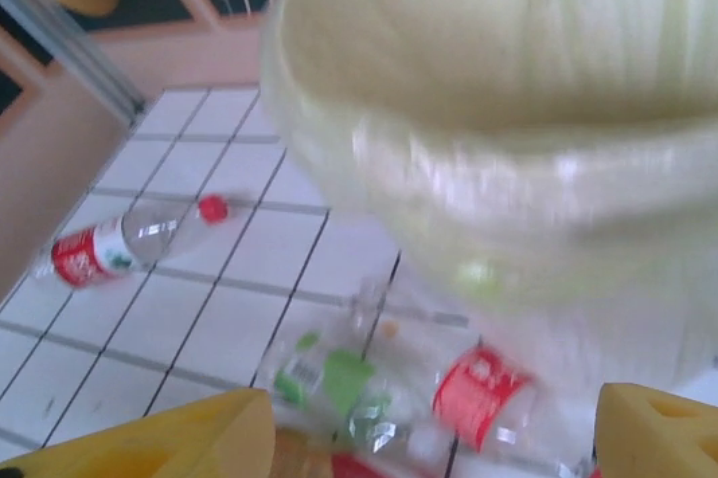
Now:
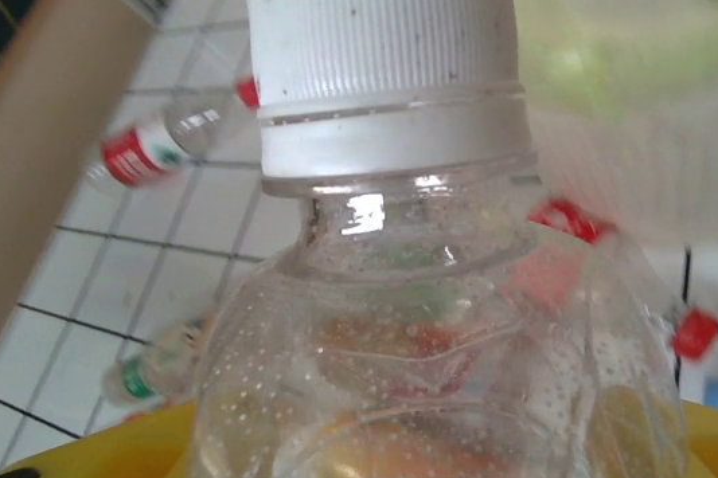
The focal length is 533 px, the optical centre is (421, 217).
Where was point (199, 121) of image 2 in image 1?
[156, 230]
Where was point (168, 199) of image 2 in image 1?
[112, 303]
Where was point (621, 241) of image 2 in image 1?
[540, 394]
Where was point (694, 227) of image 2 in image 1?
[602, 387]
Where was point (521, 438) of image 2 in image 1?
out of view
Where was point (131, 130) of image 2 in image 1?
[86, 232]
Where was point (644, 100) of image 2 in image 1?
[532, 306]
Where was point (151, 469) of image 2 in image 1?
on the gripper
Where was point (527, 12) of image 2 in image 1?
[437, 231]
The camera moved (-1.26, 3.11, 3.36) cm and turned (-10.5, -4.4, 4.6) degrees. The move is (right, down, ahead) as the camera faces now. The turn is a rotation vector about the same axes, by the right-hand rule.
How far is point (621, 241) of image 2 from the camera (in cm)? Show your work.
Same point in image 1: (540, 394)
Lens distortion: small
Corrected for the turn = (540, 394) rotated by (10.5, 4.4, -4.6) degrees = (588, 282)
Shift in y = 282 − 241 = 41 px
Pixels from centre = 282 − 217 = 65 px
Depth = (focal length × move down − pixels from centre × move ahead) ÷ shift = (533 × 3.11 − 65 × 3.36) ÷ 41 = (1657.63 − 218.4) ÷ 41 = 1439.23 ÷ 41 = 35.1 cm
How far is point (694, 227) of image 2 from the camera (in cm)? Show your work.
Same point in image 1: (602, 387)
Lens distortion: small
Corrected for the turn = (602, 387) rotated by (10.5, 4.4, -4.6) degrees = (650, 271)
Shift in x = 650 − 694 = -44 px
Pixels from centre = 650 − 421 = 229 px
Depth = (focal length × move right − pixels from centre × move ahead) ÷ shift = (533 × (-1.26) − 229 × 3.36) ÷ (-44) = (-671.58 − 769.44) ÷ (-44) = -1441.02 ÷ (-44) = 32.8 cm
